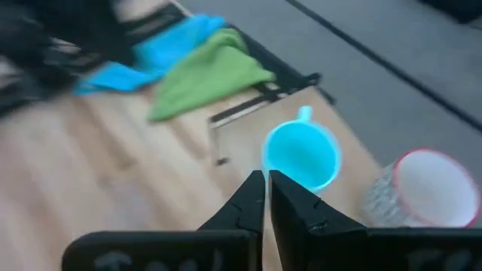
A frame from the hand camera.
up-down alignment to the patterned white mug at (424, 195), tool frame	Down: 88 mm.
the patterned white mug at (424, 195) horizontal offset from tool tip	Right: 177 mm.
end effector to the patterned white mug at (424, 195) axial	117 mm.
